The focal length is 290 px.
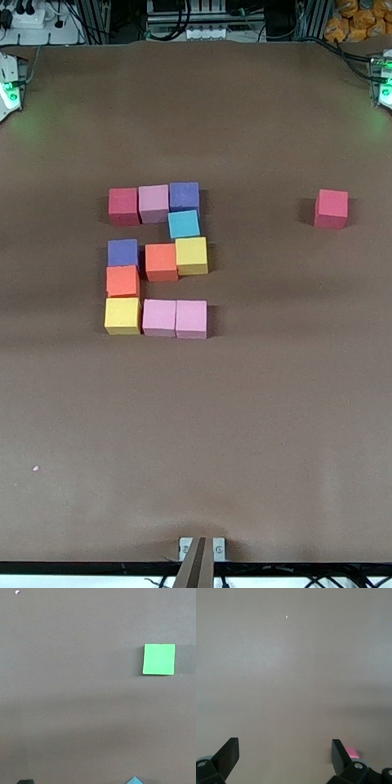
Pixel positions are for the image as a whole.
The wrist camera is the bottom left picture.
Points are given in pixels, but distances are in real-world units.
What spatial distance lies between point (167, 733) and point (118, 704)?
4.79 inches

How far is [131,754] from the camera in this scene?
0.635 meters

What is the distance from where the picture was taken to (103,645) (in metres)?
0.625

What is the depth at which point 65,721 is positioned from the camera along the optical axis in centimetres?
65.5

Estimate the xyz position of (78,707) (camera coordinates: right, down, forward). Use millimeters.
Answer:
(-41, 46, 647)

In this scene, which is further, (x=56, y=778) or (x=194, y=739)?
(x=56, y=778)

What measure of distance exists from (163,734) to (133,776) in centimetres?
11.5

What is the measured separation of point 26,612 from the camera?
2.127ft

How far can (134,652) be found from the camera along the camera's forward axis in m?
0.613

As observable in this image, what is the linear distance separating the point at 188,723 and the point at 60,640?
32.5cm

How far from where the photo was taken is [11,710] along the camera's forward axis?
0.675 meters

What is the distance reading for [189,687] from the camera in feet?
1.961

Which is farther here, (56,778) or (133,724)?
(56,778)

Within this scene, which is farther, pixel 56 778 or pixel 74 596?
pixel 56 778

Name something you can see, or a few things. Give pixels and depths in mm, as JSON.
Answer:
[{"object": "small matte green cube", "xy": [158, 659], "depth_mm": 548}]

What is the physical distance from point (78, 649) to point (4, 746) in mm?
273

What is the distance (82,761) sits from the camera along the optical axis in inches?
25.83

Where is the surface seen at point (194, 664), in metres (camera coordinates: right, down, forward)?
(0.203, -0.045, 0.592)
